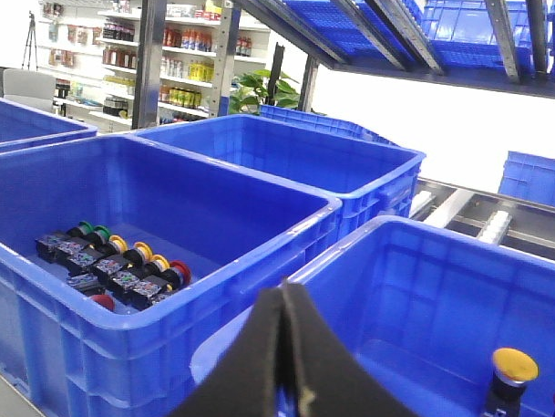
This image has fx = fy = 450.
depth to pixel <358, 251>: 44.7 cm.
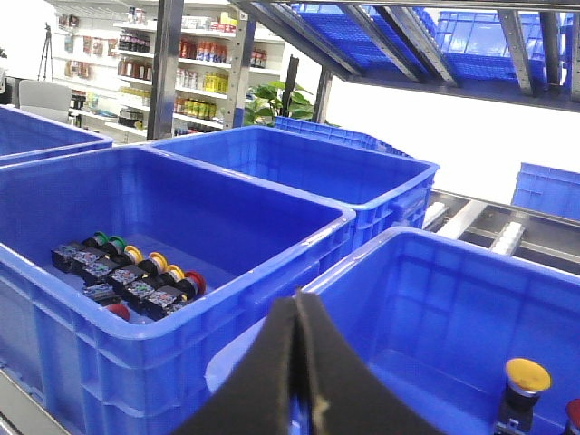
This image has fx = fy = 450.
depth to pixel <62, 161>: 64.6 cm.
